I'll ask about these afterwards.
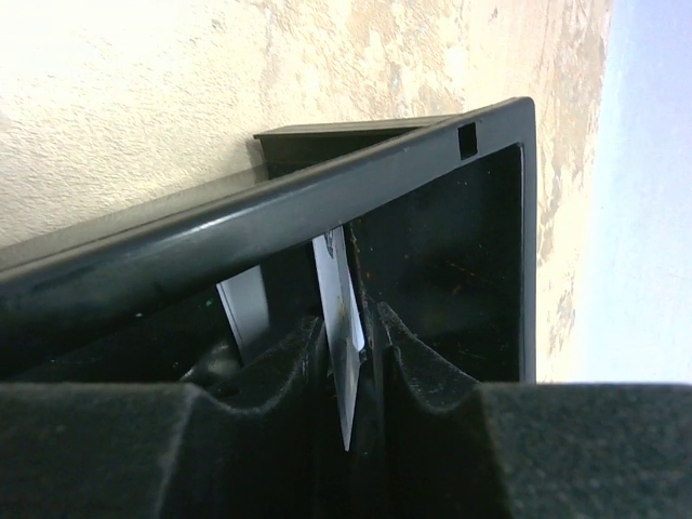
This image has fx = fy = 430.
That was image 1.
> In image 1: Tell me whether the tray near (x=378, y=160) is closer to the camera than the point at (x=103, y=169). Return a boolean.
True
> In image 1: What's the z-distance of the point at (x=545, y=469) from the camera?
3.0 cm.
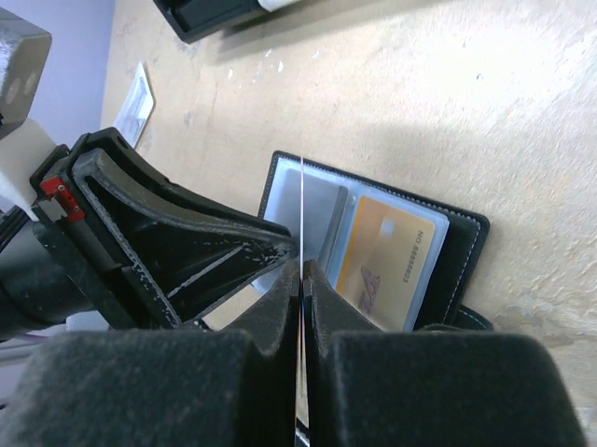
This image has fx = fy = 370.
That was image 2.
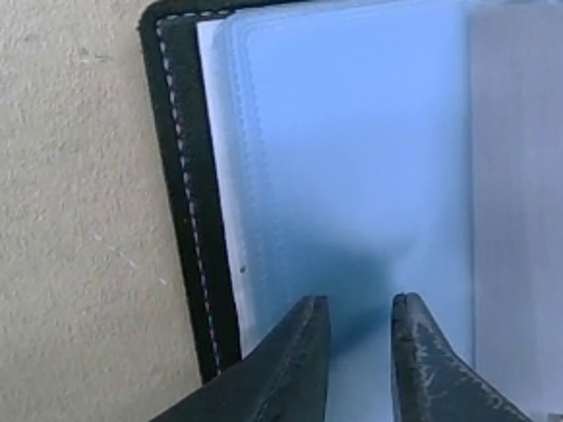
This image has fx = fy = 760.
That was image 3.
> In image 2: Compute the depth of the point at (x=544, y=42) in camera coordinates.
14.8 cm.
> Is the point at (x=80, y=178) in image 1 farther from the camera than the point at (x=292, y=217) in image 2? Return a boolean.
False
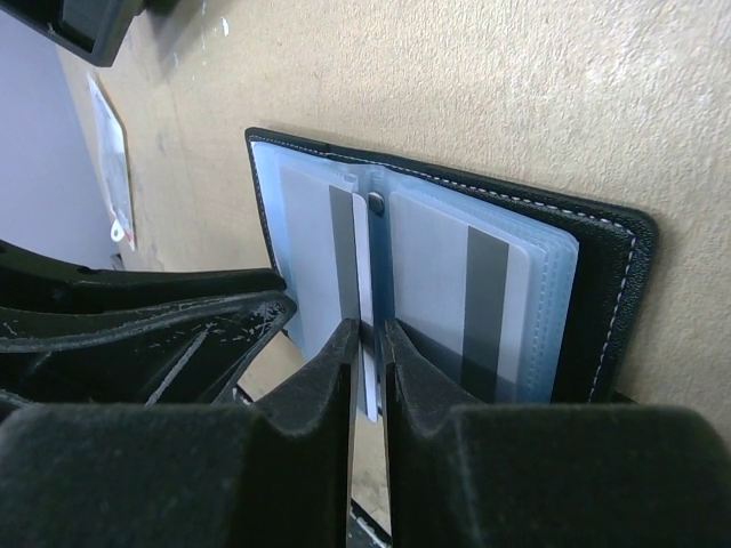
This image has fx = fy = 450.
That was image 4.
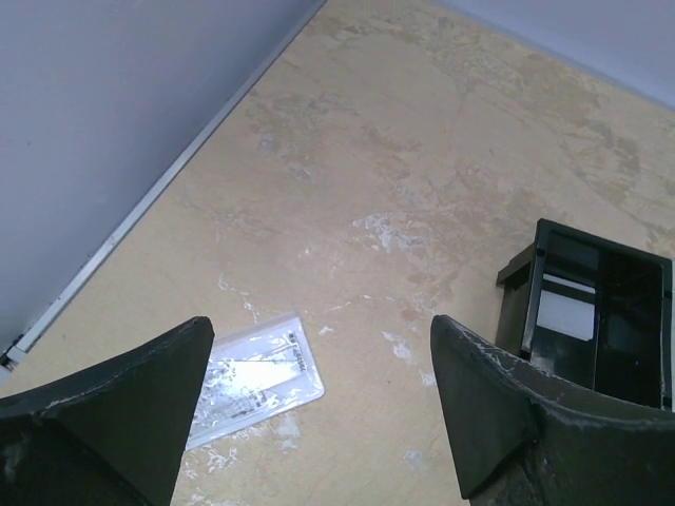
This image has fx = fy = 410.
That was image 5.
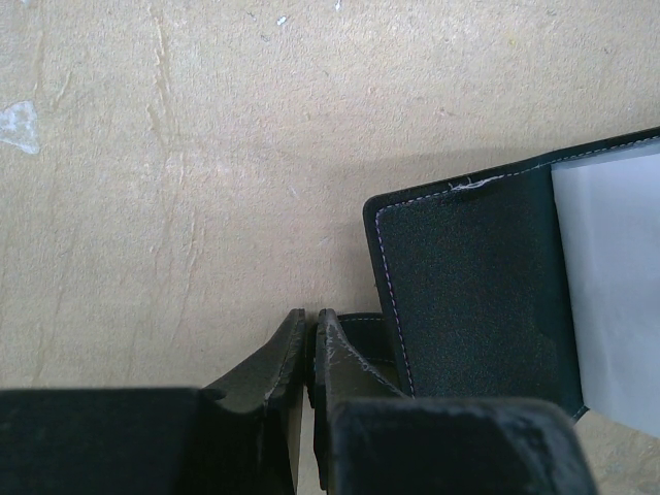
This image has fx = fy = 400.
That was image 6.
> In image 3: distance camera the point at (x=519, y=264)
14.8 cm.
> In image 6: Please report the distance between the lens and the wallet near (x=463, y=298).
13.6 cm.
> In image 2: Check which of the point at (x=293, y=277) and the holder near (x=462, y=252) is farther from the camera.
The holder near (x=462, y=252).
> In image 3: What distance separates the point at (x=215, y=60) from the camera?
13.9 cm.
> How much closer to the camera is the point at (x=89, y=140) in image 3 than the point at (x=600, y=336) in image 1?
27.9 cm.
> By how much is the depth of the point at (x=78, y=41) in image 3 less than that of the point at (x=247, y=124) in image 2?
15.7 cm.
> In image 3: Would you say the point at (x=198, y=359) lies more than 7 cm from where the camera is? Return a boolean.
True
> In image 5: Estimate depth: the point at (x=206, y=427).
34.3 cm.
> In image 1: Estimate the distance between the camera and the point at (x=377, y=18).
17.0 cm.
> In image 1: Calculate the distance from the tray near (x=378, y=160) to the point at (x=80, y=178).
8.4 cm.
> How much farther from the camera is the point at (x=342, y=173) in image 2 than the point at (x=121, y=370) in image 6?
7.1 cm.
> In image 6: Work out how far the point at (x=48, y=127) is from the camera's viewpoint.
13.8 cm.
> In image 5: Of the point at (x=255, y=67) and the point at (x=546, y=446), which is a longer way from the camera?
The point at (x=255, y=67).
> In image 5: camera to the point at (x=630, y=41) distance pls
51.0 cm.
